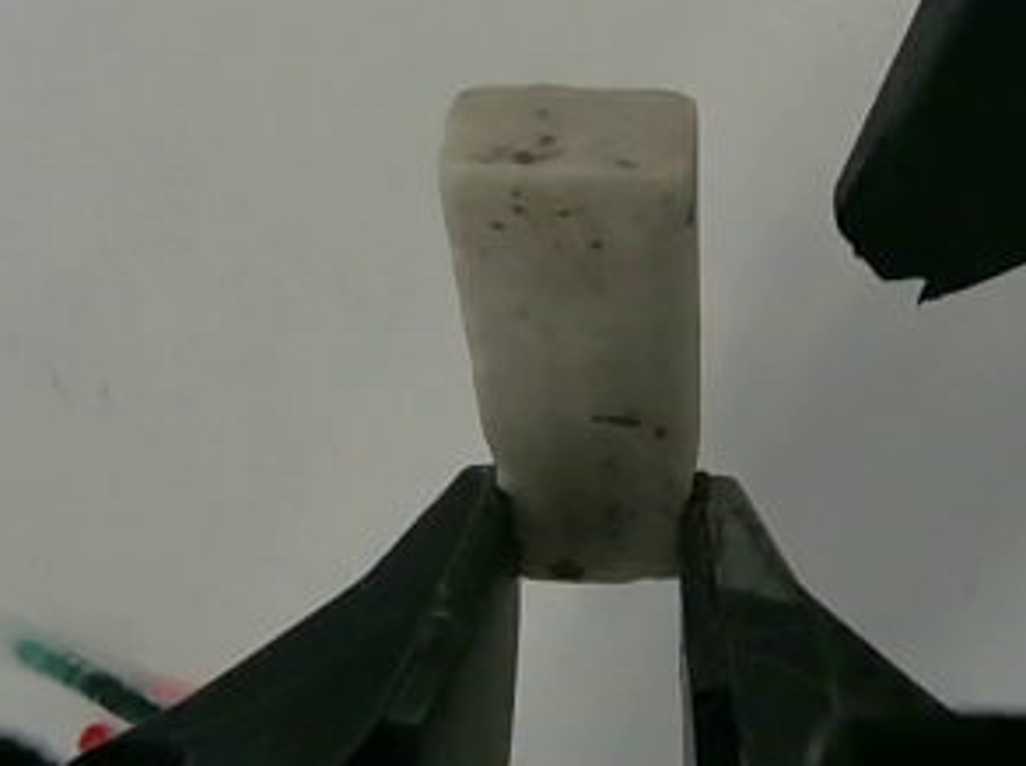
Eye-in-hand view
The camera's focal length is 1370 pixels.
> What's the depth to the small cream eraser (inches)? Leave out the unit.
4.3
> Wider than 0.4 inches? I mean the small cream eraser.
Yes
